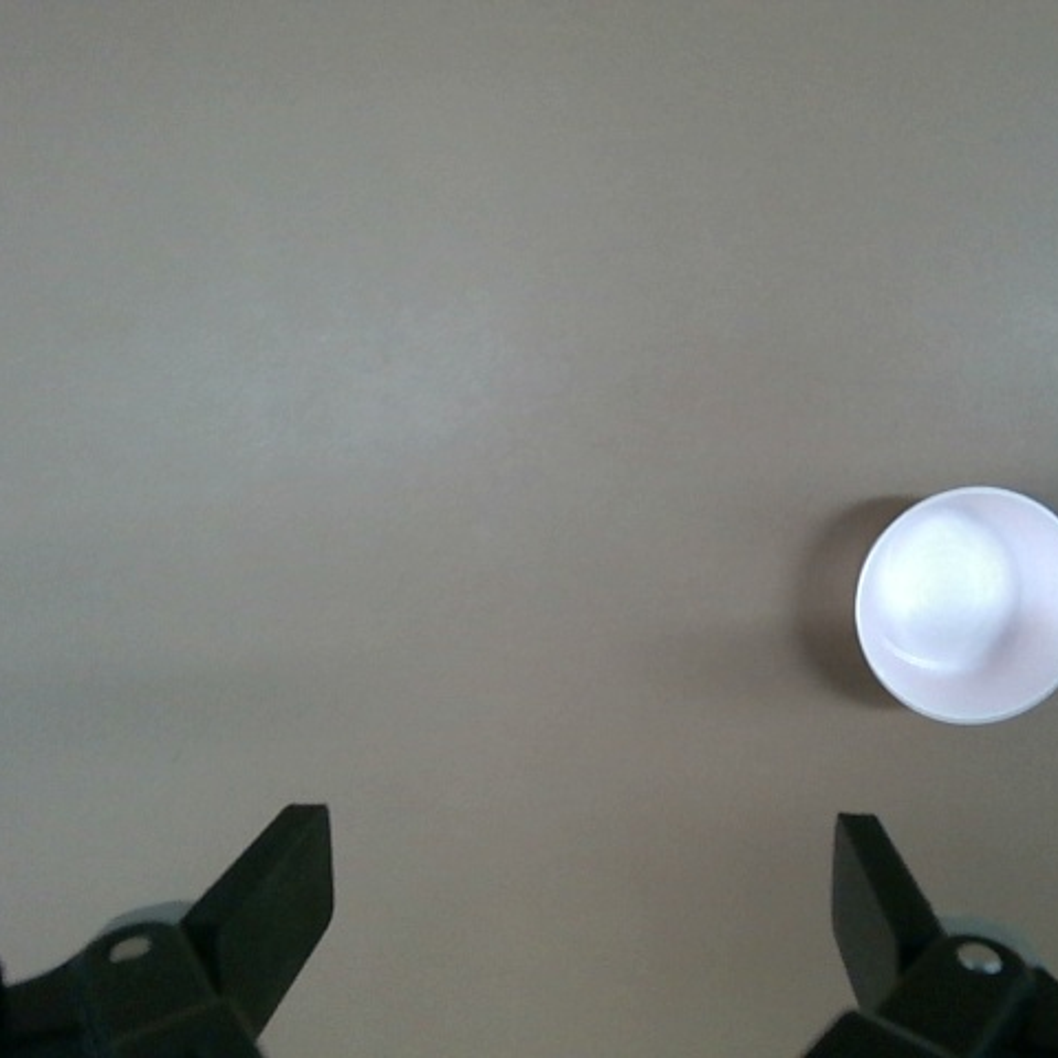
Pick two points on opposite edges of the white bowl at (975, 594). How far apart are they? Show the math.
Real size ≈ 12.0 cm
Edges: (974, 488), (974, 721)
Size in pixels = 721 - 488 = 233 px
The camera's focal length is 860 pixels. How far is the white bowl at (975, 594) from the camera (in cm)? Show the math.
Depth = focal length × real size / size in pixels = 860 × 12.0 / 233 = 44.3 cm
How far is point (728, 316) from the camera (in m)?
0.462
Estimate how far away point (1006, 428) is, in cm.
46.5
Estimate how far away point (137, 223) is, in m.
0.463
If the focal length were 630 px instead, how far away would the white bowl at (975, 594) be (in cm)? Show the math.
Depth = focal length × real size / size in pixels = 630 × 12.0 / 233 = 32.4 cm
